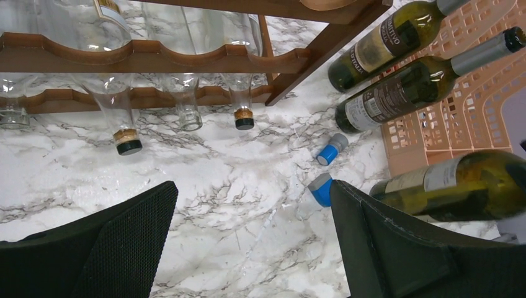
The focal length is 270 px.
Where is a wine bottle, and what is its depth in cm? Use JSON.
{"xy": [470, 187], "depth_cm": 26.6}
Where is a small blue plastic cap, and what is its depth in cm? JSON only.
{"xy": [327, 154], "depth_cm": 48.8}
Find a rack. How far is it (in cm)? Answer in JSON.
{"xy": [31, 54], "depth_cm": 23.0}
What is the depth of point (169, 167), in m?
0.394
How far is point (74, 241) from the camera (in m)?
0.069
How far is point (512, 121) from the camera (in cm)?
69.0
